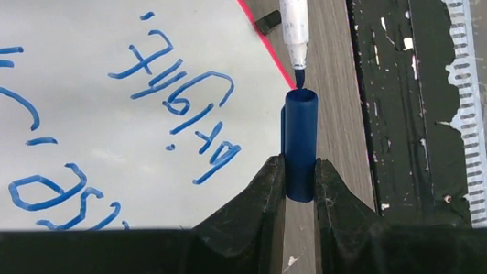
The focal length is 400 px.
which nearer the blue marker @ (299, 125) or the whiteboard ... the blue marker
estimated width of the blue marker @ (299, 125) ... 0.4 inches
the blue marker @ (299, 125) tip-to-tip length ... 1.6 inches
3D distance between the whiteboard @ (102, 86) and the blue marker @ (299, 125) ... 7.0 inches
